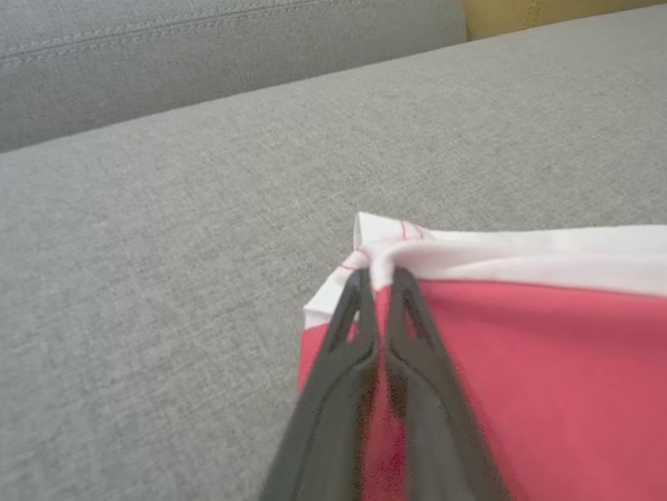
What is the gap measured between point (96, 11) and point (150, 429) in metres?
0.31

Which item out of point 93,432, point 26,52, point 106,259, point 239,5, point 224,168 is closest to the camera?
point 93,432

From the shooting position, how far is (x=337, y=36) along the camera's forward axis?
38.9cm

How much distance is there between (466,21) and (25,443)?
55.2 centimetres

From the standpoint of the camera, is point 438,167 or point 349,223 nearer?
point 349,223

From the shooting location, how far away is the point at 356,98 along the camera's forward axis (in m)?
0.21

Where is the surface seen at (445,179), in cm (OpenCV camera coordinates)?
(4.3, -2.7, 17.0)

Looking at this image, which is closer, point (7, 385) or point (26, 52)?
point (7, 385)

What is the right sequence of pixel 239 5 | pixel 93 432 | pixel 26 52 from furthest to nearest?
pixel 239 5
pixel 26 52
pixel 93 432

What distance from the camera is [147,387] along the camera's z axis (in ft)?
0.39

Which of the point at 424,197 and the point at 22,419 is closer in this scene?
the point at 22,419

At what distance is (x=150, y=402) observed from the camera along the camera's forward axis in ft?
0.38

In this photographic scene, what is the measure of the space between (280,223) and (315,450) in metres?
0.10

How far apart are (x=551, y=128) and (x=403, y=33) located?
0.907 feet

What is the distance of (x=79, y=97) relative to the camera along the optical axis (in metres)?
0.32

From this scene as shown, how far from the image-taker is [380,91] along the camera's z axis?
21.6 cm

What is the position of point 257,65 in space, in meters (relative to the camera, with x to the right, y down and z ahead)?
(-0.060, -0.147, 0.365)

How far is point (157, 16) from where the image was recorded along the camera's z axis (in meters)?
0.33

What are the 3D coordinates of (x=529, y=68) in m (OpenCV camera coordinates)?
(0.108, -0.100, 0.237)

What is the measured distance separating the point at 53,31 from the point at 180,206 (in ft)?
0.76

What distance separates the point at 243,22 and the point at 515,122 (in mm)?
243

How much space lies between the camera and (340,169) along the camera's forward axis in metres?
0.17

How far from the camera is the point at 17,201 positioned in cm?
16.2
